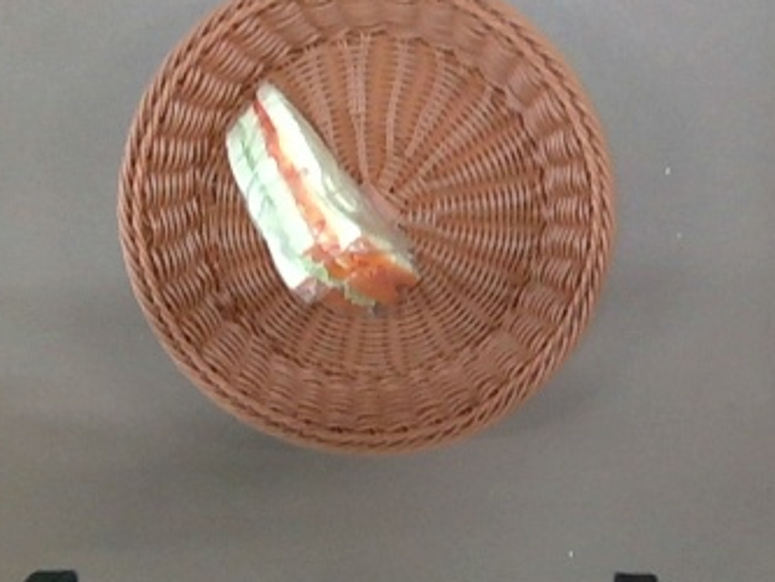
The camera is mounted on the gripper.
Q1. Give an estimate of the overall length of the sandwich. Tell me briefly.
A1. 14 cm end to end.

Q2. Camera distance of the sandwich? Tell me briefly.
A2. Close to 48 cm.

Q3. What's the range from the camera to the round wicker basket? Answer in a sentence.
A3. The depth is 58 cm.

